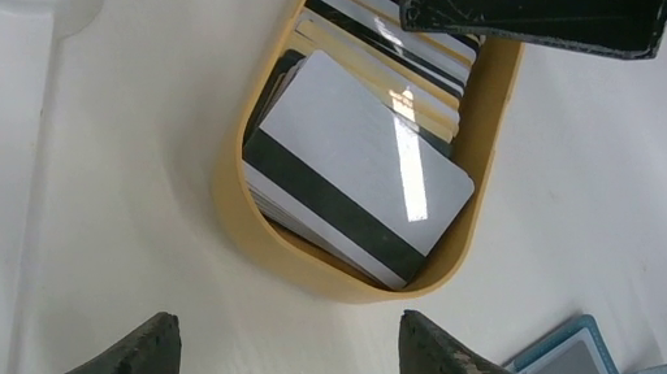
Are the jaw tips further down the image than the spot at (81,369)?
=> no
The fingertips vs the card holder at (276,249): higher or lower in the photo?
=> lower
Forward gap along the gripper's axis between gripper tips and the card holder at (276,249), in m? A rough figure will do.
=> 0.05 m
